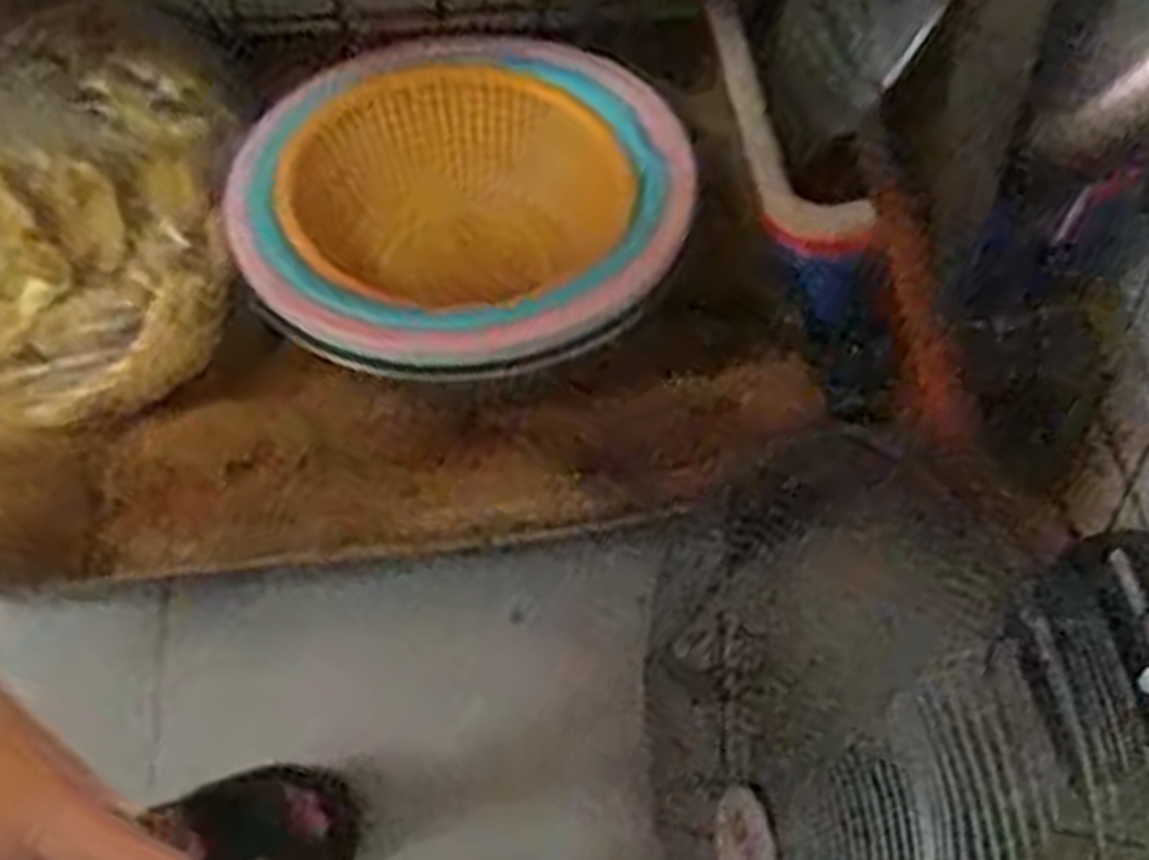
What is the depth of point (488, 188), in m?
1.14
